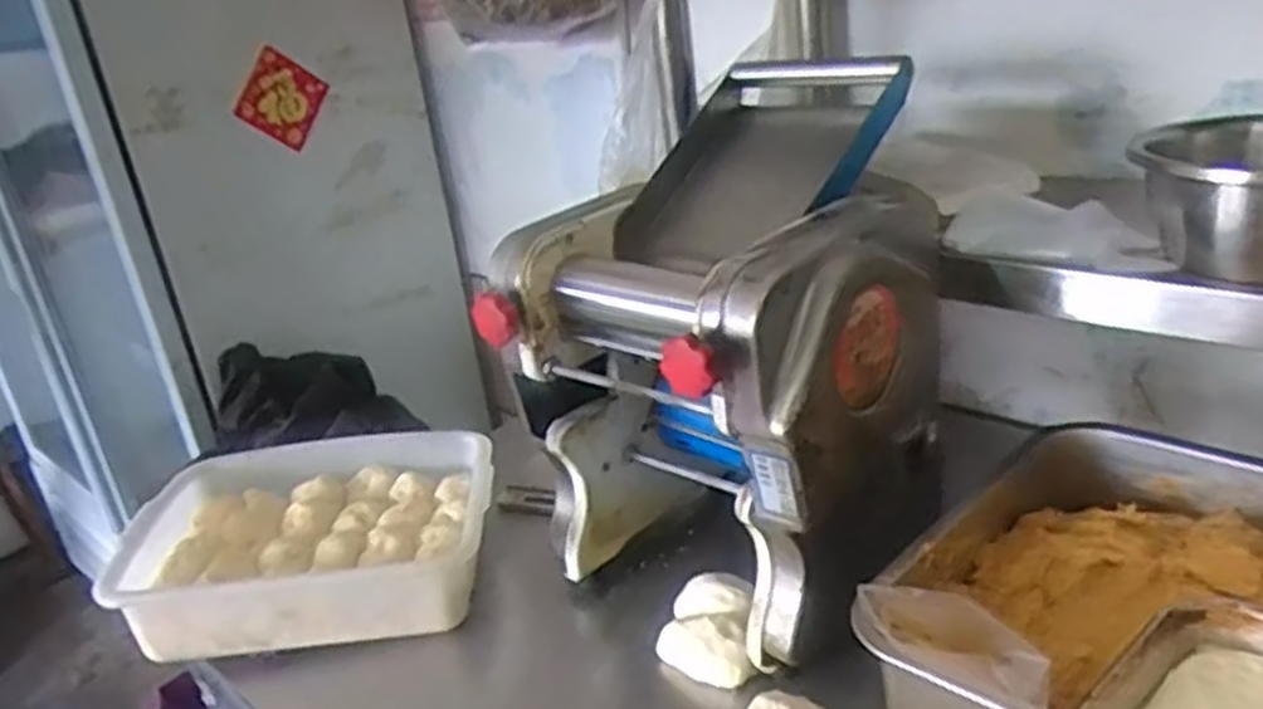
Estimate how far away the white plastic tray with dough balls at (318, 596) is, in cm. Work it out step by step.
Opposite edges: (93, 583), (483, 539)
Real size ≈ 39.9 cm
Size in pixels = √((483 − 93)² + (583 − 539)²) = 392 px
Focal length ≈ 980 px
Depth = focal length × real size ÷ size in pixels = 980 × 39.9 ÷ 392 = 99.8 cm
